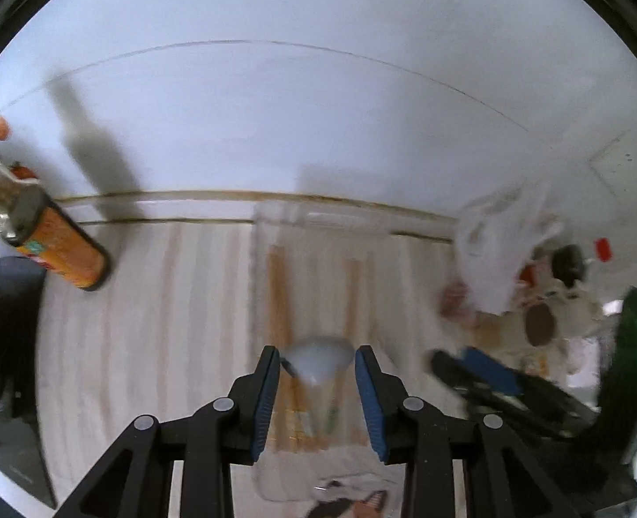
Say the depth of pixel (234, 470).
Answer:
211mm.
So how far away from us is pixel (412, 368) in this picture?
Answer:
297mm.
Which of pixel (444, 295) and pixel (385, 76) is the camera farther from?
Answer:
Pixel (444, 295).
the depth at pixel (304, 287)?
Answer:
304mm.
